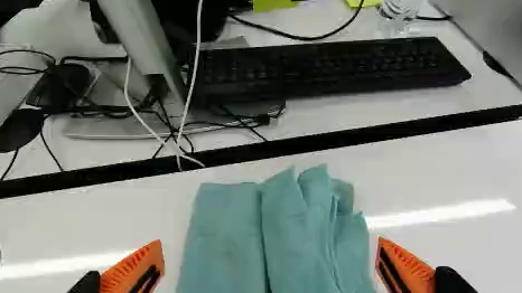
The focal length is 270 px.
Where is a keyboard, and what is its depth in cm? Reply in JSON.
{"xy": [295, 71], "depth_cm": 41.2}
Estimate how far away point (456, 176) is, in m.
0.35
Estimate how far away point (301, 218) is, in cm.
28.0
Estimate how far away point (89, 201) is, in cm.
35.1
